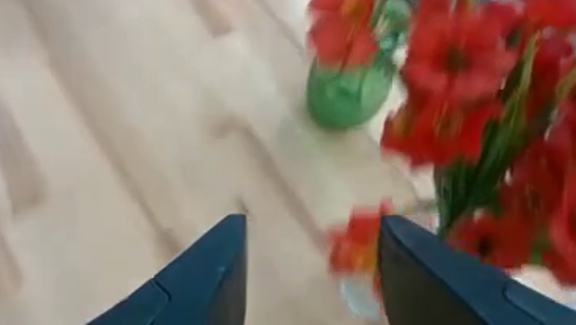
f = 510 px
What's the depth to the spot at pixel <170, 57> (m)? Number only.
0.479
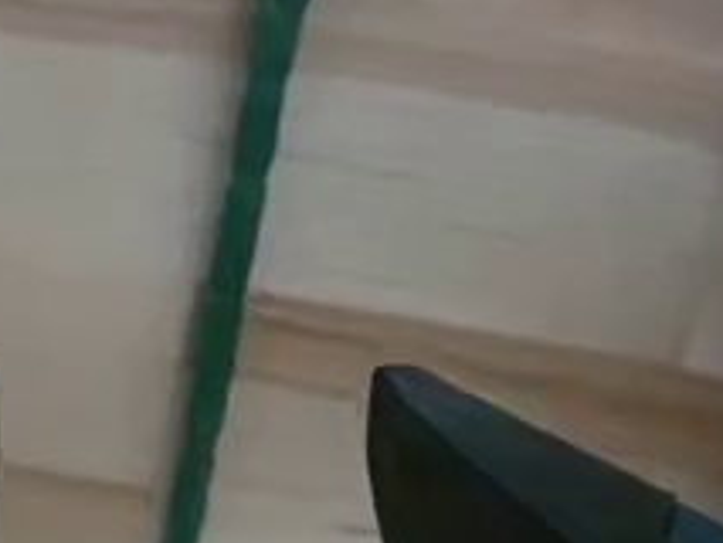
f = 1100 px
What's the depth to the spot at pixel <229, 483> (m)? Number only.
0.154
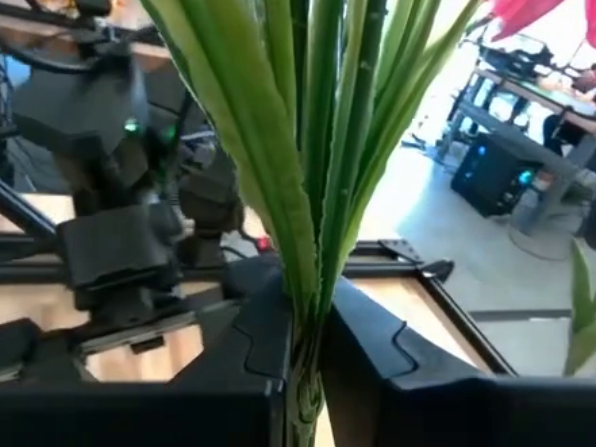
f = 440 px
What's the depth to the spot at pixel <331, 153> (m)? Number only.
0.084
